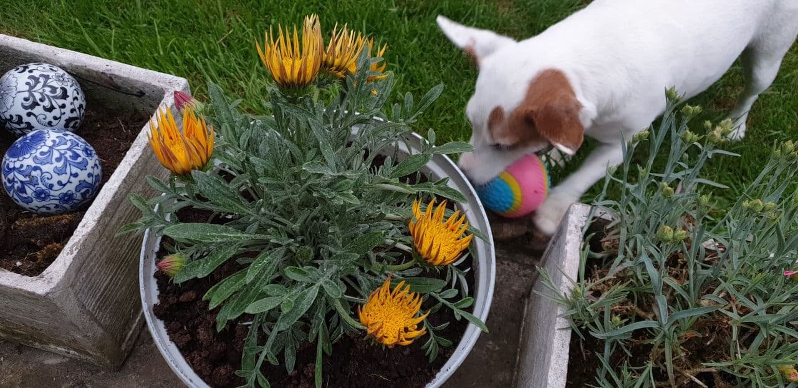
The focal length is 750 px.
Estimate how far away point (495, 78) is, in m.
0.79
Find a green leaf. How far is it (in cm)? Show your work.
Location: (207, 233)
Edges: (164, 230), (264, 237)
Span in the image = sqrt((264 - 164)**2 + (237 - 230)**2) = 100 px
True span ~ 7.3 cm
Depth = focal length * true span / span in the image = 750 * 7.3 / 100 = 54.8 cm
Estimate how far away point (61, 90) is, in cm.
75.6
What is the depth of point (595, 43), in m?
0.79
